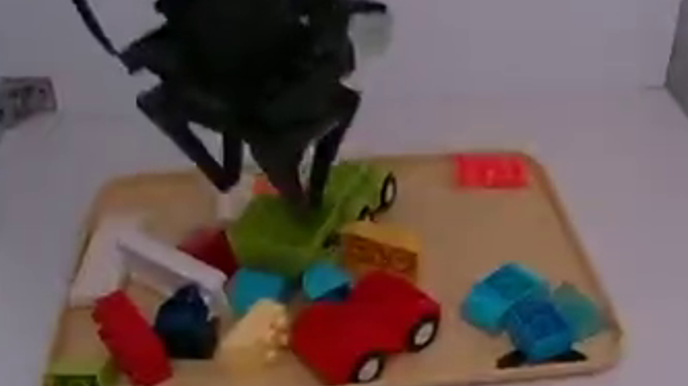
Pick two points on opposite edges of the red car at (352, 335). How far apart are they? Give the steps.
True size ≈ 9.1 cm
Edges: (308, 364), (422, 292)
Apparent size = √((422 - 308)² + (364 - 292)²) = 135 px
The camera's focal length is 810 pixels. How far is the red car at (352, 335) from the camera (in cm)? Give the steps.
Depth = focal length × true size / apparent size = 810 × 9.1 / 135 = 54.6 cm
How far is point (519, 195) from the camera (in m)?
0.698
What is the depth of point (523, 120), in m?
0.808
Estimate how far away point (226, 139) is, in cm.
46.4
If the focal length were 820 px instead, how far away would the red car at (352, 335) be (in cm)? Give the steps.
Depth = focal length × true size / apparent size = 820 × 9.1 / 135 = 55.3 cm
